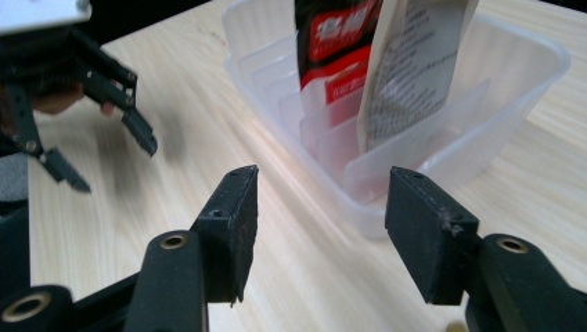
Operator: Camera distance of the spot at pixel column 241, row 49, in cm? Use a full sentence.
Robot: Measured from the camera, the spot at pixel column 241, row 49 is 29.3 cm away.
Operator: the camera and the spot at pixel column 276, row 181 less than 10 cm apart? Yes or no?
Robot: no
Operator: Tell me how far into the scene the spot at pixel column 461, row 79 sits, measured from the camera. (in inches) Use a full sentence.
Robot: Looking through the camera, the spot at pixel column 461, row 79 is about 9.0 in away.
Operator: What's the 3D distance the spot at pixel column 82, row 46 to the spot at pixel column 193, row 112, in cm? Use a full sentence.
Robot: Taking depth into account, the spot at pixel column 82, row 46 and the spot at pixel column 193, row 112 are 11.7 cm apart.
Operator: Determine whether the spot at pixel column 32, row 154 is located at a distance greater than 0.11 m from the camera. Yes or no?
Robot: yes
